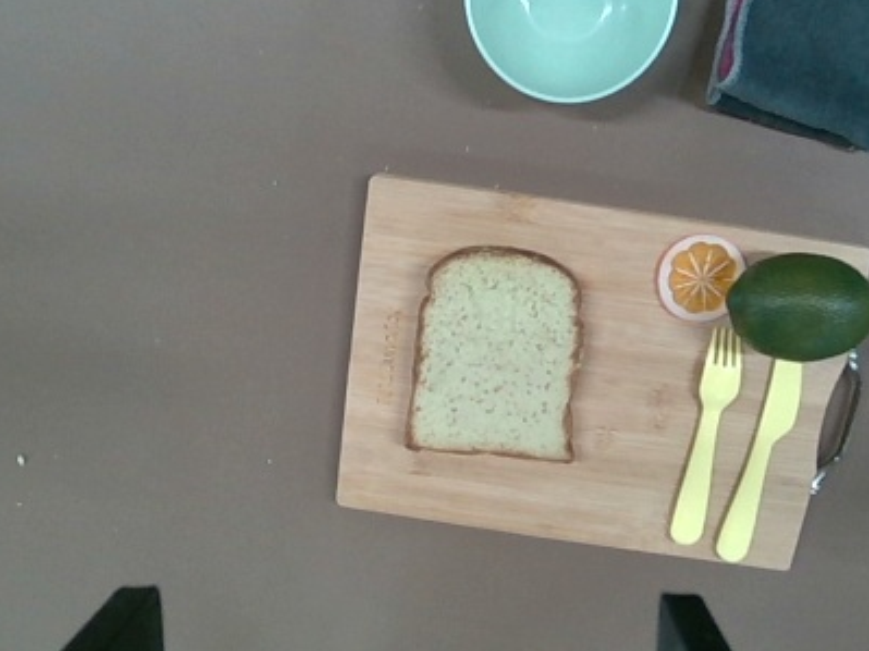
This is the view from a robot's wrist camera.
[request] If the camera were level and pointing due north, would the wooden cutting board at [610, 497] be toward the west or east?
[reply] East.
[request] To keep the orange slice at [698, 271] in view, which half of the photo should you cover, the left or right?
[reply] Left.
